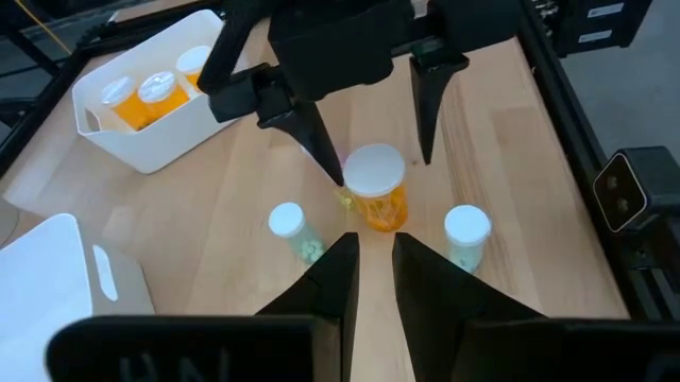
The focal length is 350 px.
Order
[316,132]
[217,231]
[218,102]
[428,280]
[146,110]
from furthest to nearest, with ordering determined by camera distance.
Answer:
[146,110], [217,231], [316,132], [218,102], [428,280]

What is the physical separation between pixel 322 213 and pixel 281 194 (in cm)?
5.3

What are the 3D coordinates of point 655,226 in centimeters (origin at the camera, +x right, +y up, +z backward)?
(19.0, -1.9, -20.8)

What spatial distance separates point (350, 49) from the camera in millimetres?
149

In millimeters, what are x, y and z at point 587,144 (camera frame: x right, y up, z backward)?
(207, 42, -289)

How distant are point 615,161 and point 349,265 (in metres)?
0.23

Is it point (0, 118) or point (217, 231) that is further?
point (0, 118)

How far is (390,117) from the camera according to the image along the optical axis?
0.37 meters

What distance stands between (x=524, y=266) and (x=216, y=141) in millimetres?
355

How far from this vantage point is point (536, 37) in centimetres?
37.9

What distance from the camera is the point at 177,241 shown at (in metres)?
0.35

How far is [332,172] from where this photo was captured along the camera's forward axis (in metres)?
0.26

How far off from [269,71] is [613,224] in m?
0.25

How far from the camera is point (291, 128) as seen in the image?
0.23 m

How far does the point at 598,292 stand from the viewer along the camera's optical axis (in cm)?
22.9

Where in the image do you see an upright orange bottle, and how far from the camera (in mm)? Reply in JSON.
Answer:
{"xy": [378, 191], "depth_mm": 240}

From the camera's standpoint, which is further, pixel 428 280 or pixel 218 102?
pixel 218 102

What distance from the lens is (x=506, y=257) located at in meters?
0.26
